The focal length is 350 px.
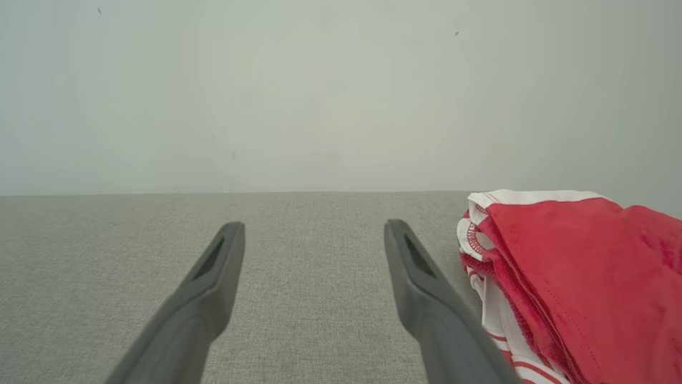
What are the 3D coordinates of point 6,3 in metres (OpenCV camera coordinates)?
(-0.540, -0.305, 0.519)

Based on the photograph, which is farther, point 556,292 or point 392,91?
point 392,91

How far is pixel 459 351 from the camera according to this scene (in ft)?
0.230

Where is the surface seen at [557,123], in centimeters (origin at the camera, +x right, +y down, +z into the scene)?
(39.1, -12.4, 64.7)

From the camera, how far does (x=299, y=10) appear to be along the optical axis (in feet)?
1.802

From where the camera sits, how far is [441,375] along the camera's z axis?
6.9 cm

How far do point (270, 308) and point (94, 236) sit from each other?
228 mm

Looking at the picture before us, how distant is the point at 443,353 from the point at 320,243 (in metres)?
0.289

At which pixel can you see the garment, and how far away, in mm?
(613, 301), 226 mm

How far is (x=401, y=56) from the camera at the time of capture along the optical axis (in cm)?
58.6

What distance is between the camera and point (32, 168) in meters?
0.636

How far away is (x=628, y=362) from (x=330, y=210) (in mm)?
299

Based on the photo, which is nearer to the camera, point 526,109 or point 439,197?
point 439,197

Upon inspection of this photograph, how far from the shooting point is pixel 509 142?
2.162 feet

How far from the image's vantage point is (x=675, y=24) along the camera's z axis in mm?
585

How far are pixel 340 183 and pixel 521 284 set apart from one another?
47.3cm

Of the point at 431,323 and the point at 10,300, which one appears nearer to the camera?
the point at 431,323

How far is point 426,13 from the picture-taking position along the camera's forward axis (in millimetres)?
561
